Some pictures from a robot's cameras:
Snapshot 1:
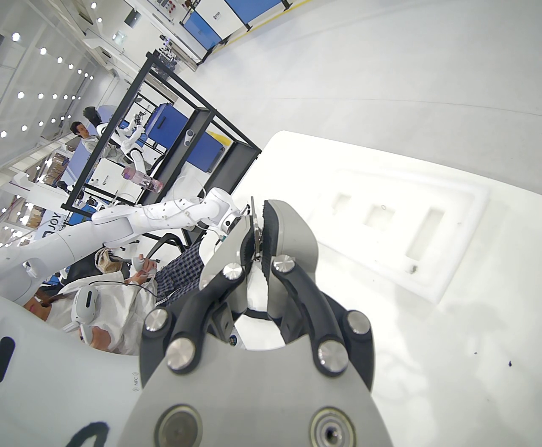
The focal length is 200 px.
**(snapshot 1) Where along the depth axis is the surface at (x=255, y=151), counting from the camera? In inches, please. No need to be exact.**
About 48 inches from the camera.

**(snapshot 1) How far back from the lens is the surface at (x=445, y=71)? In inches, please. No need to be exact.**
Approximately 40 inches.

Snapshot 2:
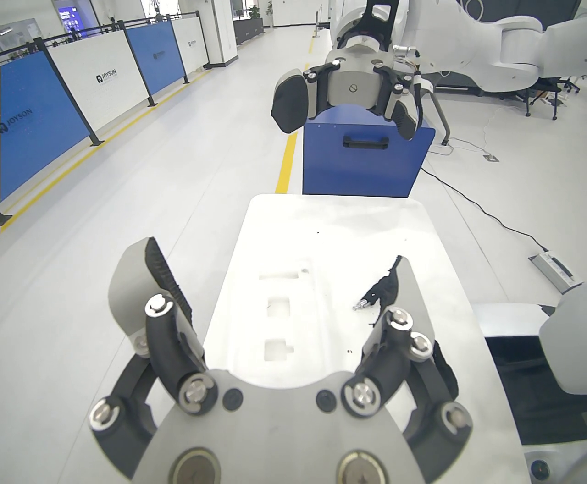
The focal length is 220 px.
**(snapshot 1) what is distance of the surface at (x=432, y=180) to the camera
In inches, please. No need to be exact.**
Looks like 14 inches.

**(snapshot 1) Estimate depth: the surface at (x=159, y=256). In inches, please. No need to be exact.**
The camera is 99 inches from the surface at (x=159, y=256).

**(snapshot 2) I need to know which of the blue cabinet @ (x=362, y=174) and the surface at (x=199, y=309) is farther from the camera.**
My answer is the surface at (x=199, y=309).

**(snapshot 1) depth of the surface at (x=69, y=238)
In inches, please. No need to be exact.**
Around 19 inches.

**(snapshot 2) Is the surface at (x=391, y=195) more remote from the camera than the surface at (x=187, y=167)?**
nope

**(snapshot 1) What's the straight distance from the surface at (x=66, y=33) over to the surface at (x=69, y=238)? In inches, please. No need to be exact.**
Approximately 261 inches.

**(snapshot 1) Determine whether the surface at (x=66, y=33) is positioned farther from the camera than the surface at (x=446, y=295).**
yep

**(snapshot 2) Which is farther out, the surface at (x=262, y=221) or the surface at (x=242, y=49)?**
The surface at (x=242, y=49), by depth.

